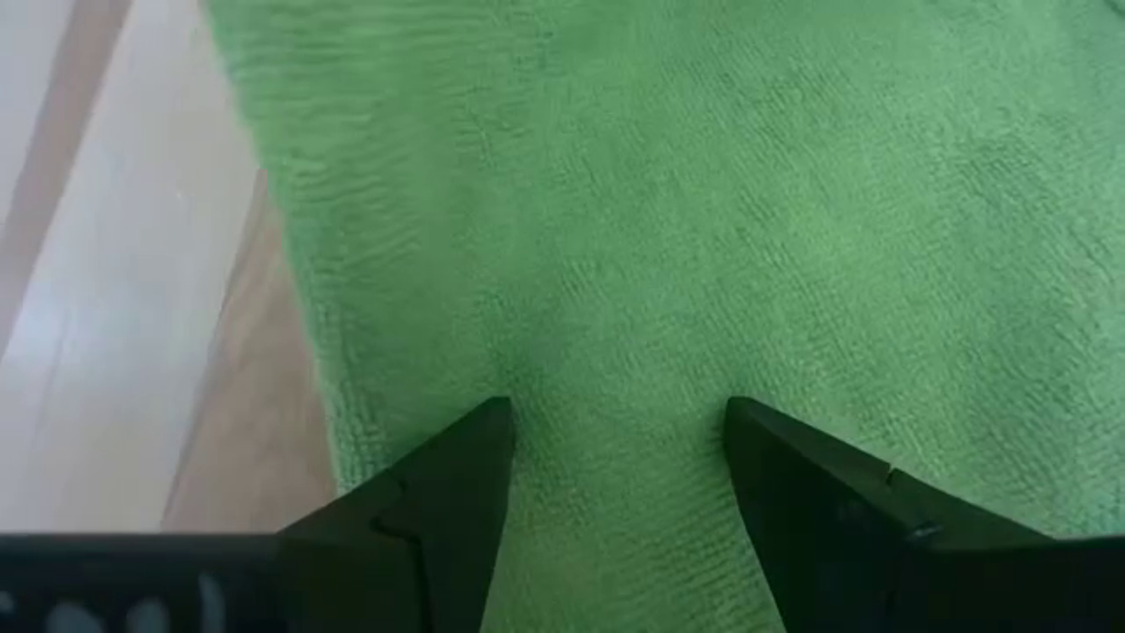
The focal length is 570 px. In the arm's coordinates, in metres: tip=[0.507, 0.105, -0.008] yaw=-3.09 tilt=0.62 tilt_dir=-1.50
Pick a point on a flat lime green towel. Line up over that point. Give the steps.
Flat lime green towel: pixel (705, 210)
Going straight down, the gripper lands at: (620, 415)
Offset right in the picture: about 0.018 m
Offset up in the picture: about 0.040 m
Picture right, in the arm's axes = (cos(yaw), sin(yaw)) = (cos(-3.09), sin(-3.09)) = (-0.999, -0.052)
Picture up, in the arm's axes = (-sin(yaw), cos(yaw)) = (0.052, -0.999)
Move = offset right * picture right + offset up * picture up = 0.018 * (-0.999, -0.052) + 0.040 * (0.052, -0.999) = (-0.016, -0.041) m
Goal = tip + move = (0.507, 0.105) + (-0.016, -0.041) = (0.491, 0.064) m
Distance to move = sqrt((-0.016)^2 + (-0.041)^2) = 0.044 m
Lined up already (within 0.02 m)? 0.044 >= 0.02, so no
